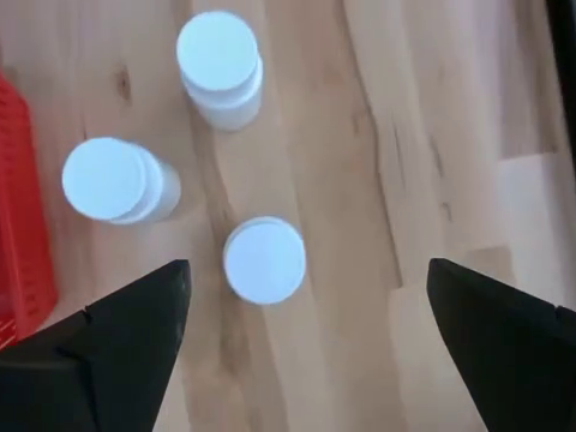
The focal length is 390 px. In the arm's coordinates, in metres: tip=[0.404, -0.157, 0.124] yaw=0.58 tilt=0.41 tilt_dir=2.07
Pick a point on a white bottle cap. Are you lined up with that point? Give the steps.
White bottle cap: pixel (264, 252)
Where the gripper would land: (300, 261)
Error right in the picture ≈ -0.016 m
Error up in the picture ≈ 0.005 m
Picture right, in the arm's axes = (cos(yaw), sin(yaw)) = (cos(0.58), sin(0.58)) = (0.836, 0.548)
Picture up, in the arm's axes = (-sin(yaw), cos(yaw)) = (-0.548, 0.836)
Move = error right * picture right + error up * picture up = -0.016 * (0.836, 0.548) + 0.005 * (-0.548, 0.836) = (-0.016, -0.005) m
Goal = tip + move = (0.404, -0.157) + (-0.016, -0.005) = (0.388, -0.162) m
Length of the move = sqrt((-0.016)^2 + (-0.005)^2) = 0.017 m
Lined up (within 0.02 m)? 0.017 < 0.02, so yes
